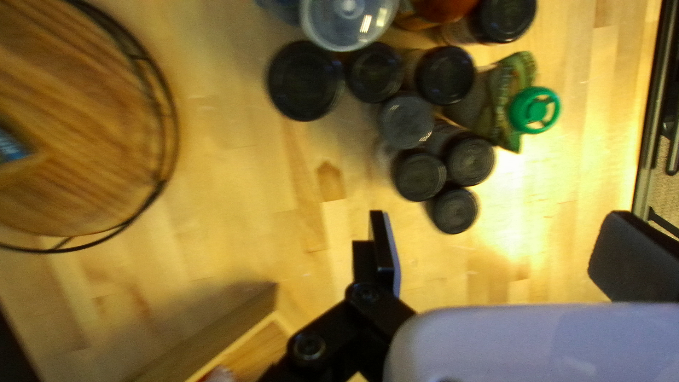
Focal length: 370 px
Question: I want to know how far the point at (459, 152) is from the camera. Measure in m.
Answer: 0.305 meters from the camera.

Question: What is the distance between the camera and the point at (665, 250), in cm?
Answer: Depth: 11.8 centimeters.

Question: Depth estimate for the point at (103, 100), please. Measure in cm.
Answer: Estimated at 34.3 centimeters.

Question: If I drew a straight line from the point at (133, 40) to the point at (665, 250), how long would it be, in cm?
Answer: 39.4 centimeters or so.

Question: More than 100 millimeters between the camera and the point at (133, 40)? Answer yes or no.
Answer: Yes.

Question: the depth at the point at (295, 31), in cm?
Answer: It's about 36.2 centimeters away.

